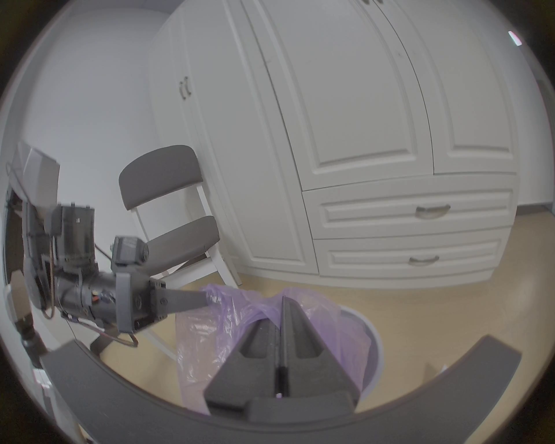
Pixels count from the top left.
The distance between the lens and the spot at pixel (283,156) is 45.5 cm.
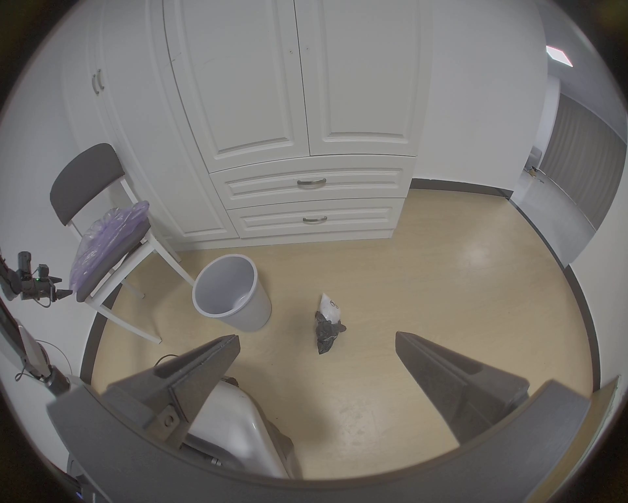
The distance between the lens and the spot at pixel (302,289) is 71.8 cm.
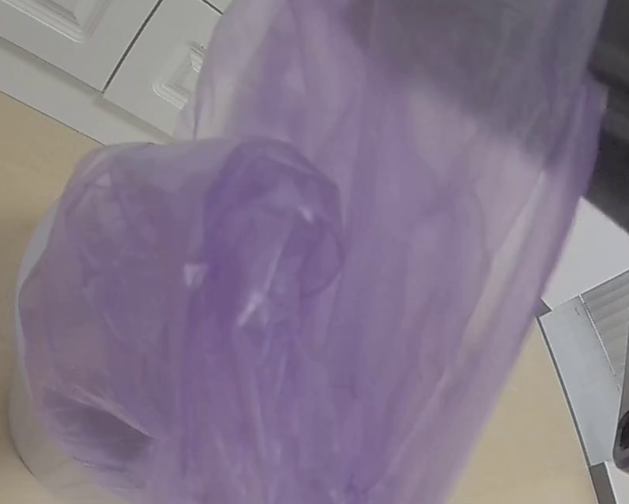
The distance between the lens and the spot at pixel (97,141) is 54.8 cm.
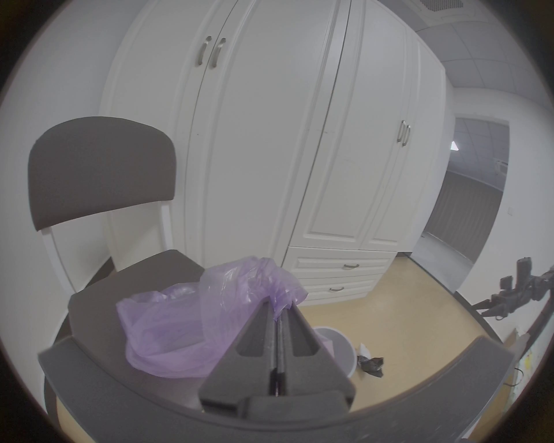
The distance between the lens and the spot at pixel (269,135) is 41.2 cm.
